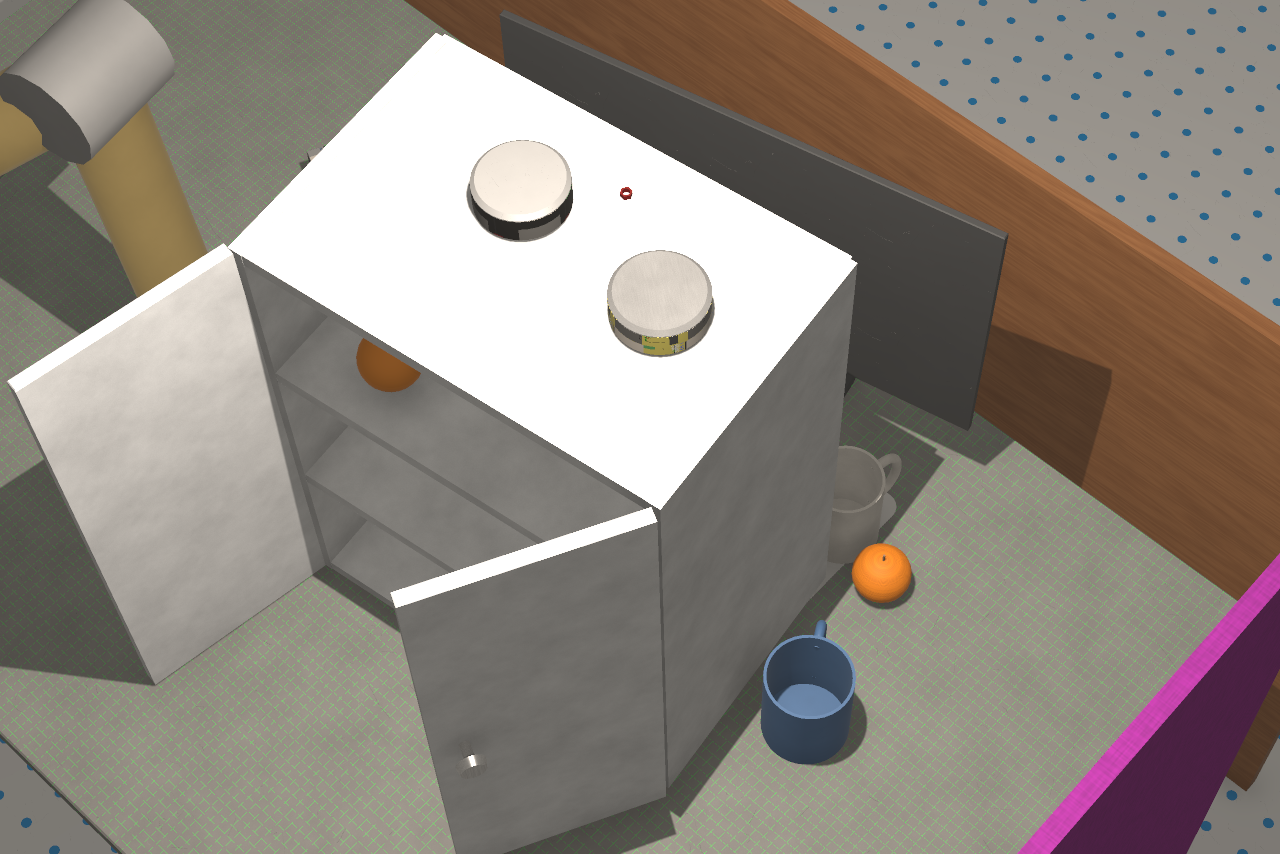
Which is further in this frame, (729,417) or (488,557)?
(488,557)

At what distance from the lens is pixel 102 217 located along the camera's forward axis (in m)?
2.218

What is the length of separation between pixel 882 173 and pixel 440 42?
0.744 meters

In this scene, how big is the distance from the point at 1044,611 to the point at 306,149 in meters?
1.008

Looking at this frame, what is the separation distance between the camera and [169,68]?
2.107 m

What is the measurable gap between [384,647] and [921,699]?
54.6 cm

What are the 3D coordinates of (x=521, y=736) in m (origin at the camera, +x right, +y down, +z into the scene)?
(-0.104, 0.271, 2.012)

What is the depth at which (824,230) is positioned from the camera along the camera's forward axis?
7.146 feet

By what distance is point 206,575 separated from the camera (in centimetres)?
224.2

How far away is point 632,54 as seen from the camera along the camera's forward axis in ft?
9.322

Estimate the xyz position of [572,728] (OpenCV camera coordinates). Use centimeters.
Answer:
(-6.0, 26.7, 203.6)

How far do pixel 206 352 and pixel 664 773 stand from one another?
600 mm

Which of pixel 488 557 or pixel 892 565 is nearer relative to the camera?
pixel 488 557

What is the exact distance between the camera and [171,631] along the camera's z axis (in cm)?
227.1

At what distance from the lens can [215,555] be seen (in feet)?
7.309

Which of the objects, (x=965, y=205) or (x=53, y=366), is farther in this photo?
(x=965, y=205)

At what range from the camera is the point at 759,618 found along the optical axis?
222.1 cm
